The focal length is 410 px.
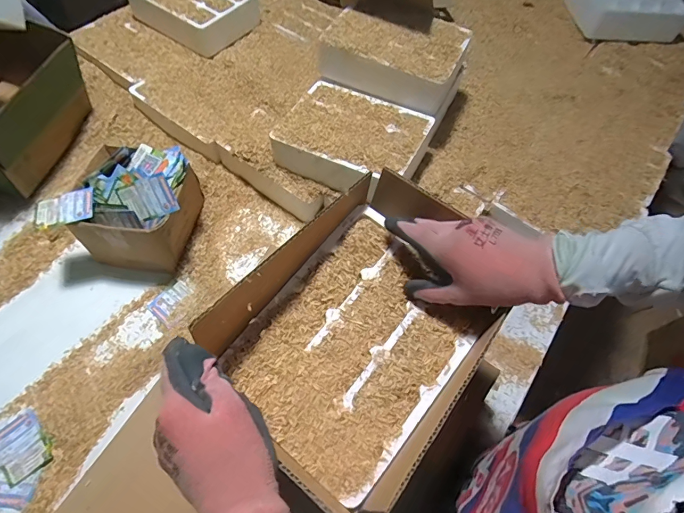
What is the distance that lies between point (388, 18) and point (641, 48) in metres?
0.674

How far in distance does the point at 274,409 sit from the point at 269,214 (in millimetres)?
478

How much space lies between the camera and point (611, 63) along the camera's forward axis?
3.165ft

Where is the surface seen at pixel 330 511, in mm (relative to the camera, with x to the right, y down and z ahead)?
(-7, 169, 269)

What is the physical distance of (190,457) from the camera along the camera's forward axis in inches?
9.70

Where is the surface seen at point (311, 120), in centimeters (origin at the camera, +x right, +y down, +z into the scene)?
(-5.4, -24.0, 71.5)

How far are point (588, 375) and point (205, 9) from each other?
3.219 ft

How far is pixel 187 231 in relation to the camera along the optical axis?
0.703 metres

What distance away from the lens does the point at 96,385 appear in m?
0.603

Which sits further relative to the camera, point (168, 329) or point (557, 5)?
point (557, 5)

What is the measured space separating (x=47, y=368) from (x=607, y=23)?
1.384 meters

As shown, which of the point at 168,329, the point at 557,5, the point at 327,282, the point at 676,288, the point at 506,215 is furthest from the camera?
the point at 557,5

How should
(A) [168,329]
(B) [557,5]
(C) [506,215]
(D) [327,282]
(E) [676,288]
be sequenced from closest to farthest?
(E) [676,288] < (D) [327,282] < (A) [168,329] < (C) [506,215] < (B) [557,5]

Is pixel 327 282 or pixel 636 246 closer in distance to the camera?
pixel 636 246

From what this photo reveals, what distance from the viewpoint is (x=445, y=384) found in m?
0.383

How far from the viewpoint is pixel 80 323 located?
0.658m

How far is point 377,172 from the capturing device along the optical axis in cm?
65.0

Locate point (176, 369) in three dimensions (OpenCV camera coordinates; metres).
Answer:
(-0.117, 0.080, 0.287)

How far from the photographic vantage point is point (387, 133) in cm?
70.4

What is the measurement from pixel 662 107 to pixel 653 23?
241 millimetres

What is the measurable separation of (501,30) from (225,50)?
67.0 centimetres

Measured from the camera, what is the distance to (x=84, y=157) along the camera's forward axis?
0.819 metres
